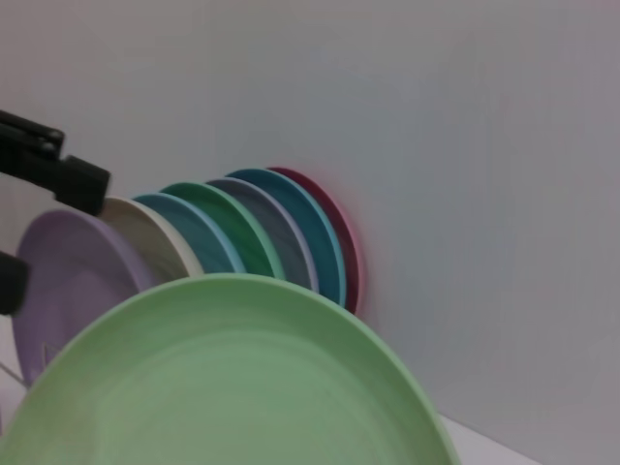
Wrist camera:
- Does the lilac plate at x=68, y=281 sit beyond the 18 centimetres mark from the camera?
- Yes
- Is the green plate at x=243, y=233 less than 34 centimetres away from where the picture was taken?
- No
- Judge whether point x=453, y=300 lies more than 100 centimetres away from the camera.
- No
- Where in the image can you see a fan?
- I don't see any fan in this image.
